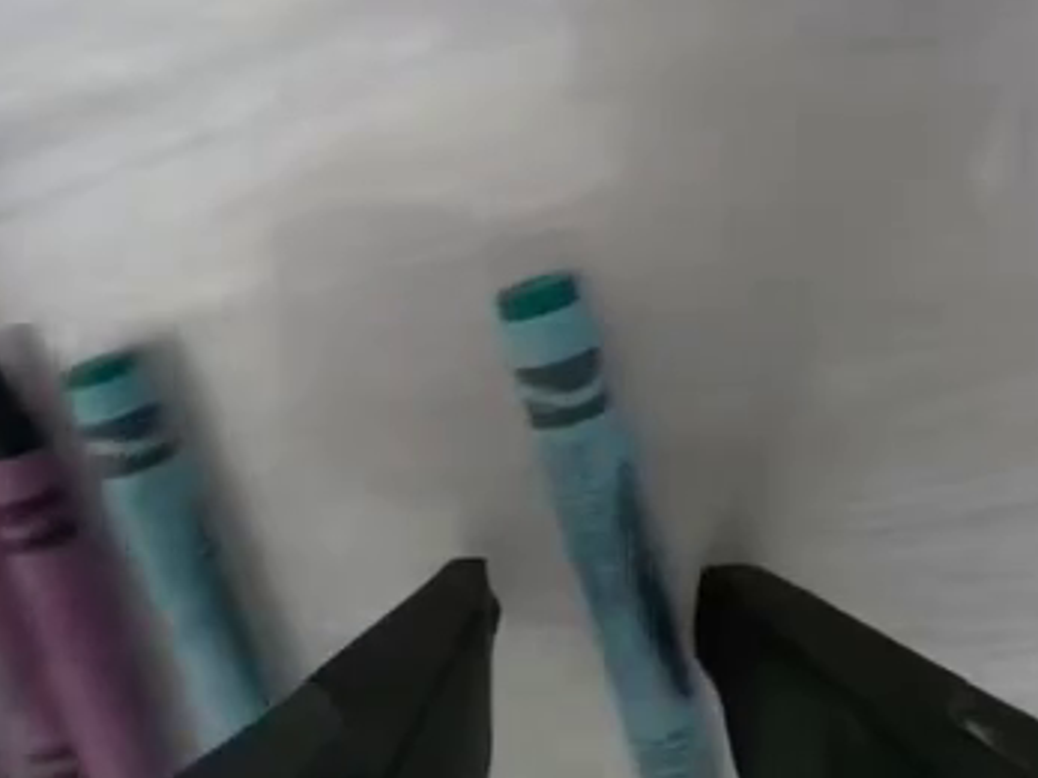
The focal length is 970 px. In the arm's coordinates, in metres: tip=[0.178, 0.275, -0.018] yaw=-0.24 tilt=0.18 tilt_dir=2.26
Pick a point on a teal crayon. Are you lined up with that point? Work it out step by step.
Teal crayon: pixel (614, 573)
Where the gripper would land: (607, 610)
Offset right in the image: about 0.001 m
Offset up in the image: about 0.005 m
Image right, in the arm's axes = (cos(yaw), sin(yaw)) = (cos(-0.24), sin(-0.24)) = (0.971, -0.238)
Image up, in the arm's axes = (-sin(yaw), cos(yaw)) = (0.238, 0.971)
Move = offset right * image right + offset up * image up = 0.001 * (0.971, -0.238) + 0.005 * (0.238, 0.971) = (0.002, 0.005) m
Goal = tip + move = (0.178, 0.275) + (0.002, 0.005) = (0.180, 0.280) m
Distance to move = sqrt(0.002^2 + 0.005^2) = 0.005 m
Lined up (within 0.02 m)? 0.005 < 0.02, so yes
